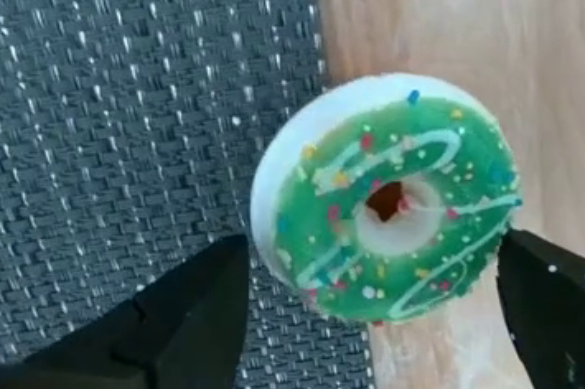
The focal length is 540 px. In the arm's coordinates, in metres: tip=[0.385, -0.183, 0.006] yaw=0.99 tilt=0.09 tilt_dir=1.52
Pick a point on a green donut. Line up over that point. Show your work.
Green donut: pixel (384, 195)
Spot straight below the gripper: (368, 245)
Error right in the image ≈ 0.002 m
Error up in the image ≈ 0.013 m
Image right, in the arm's axes = (cos(yaw), sin(yaw)) = (cos(0.99), sin(0.99)) = (0.549, 0.836)
Image up, in the arm's axes = (-sin(yaw), cos(yaw)) = (-0.836, 0.549)
Move = error right × image right + error up × image up = 0.002 × (0.549, 0.836) + 0.013 × (-0.836, 0.549) = (-0.010, 0.009) m
Goal = tip + move = (0.385, -0.183) + (-0.010, 0.009) = (0.375, -0.174) m
Length of the move = √((-0.010)² + 0.009²) = 0.013 m
Lined up before the move (within 0.02 m)? 0.013 < 0.02, so yes
